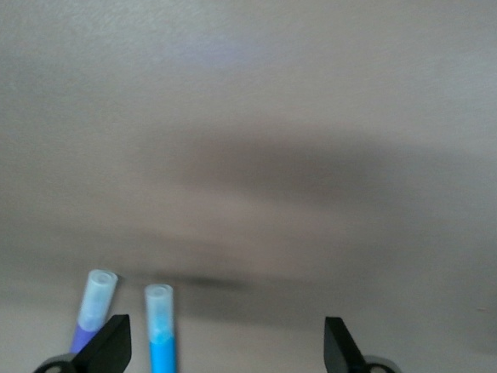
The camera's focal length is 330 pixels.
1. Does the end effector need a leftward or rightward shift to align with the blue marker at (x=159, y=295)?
Left.
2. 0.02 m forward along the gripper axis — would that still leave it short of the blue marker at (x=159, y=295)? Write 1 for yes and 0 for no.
1
